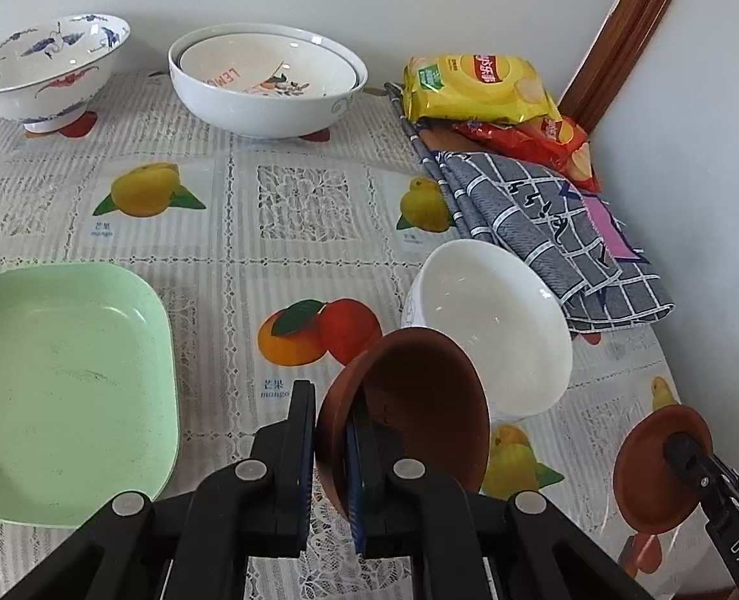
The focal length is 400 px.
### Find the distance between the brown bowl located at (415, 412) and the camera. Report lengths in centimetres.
Its depth is about 13.5 cm.

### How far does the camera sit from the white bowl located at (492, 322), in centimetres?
Maybe 28.2 cm.

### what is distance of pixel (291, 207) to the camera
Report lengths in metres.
Roughly 0.309 m.

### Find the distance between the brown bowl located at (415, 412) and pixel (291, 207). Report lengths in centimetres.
Best guess: 22.3 cm.

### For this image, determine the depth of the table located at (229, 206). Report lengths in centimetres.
Close to 28.8 cm.

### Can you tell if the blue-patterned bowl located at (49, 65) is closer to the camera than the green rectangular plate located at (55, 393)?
Nope.

